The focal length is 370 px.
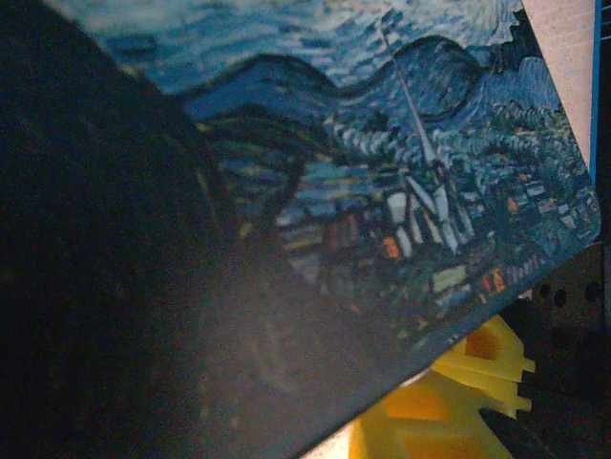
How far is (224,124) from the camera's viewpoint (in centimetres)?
5.0

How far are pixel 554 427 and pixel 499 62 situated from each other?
0.101m

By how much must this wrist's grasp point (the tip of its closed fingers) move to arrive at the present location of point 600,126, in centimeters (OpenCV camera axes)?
(41.5, -17.8, 42.6)

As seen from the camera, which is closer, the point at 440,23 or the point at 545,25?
the point at 440,23

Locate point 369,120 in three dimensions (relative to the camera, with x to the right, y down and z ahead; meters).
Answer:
(0.011, -0.018, 0.062)

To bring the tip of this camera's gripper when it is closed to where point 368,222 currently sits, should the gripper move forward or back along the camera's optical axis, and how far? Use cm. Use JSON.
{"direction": "back", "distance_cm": 3.6}

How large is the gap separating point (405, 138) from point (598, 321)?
98 millimetres

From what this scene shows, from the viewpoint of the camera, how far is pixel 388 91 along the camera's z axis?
66mm

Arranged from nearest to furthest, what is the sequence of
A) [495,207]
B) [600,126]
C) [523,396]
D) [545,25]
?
[495,207]
[523,396]
[545,25]
[600,126]

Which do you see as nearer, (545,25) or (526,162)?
(526,162)

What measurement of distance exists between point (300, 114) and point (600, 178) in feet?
2.122

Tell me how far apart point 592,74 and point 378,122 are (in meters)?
0.561

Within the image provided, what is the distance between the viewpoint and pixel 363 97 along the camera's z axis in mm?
63

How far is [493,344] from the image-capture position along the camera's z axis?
0.115 metres

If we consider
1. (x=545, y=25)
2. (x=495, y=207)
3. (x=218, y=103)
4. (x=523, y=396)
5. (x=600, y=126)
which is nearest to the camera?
(x=218, y=103)

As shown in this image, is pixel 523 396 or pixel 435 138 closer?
pixel 435 138

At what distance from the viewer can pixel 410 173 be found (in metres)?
0.064

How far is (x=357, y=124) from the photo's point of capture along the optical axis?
0.061 m

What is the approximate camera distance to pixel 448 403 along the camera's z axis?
63 millimetres

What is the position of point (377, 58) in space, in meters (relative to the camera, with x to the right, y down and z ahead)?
(0.013, -0.030, 0.065)

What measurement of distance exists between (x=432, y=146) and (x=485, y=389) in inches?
3.28

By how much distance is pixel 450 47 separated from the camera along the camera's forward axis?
0.248 ft

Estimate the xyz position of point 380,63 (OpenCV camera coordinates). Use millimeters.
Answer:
(13, -29, 66)

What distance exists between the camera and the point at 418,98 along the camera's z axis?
0.226ft

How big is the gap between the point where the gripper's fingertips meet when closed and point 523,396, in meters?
0.066
